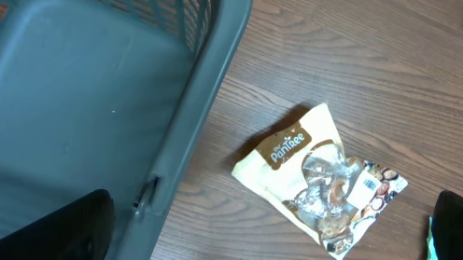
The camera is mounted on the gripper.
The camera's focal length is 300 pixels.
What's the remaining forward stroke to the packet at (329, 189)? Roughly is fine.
249 millimetres
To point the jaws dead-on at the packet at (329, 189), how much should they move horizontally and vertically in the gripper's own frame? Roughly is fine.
82 millimetres to the right, 220 millimetres down
